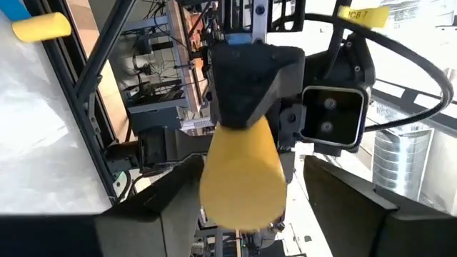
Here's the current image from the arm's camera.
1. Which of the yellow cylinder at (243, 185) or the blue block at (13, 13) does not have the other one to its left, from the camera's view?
The blue block.
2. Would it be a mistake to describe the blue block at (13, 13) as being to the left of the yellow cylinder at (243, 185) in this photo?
No.
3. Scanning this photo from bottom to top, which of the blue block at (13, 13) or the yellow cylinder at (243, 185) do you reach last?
The blue block.
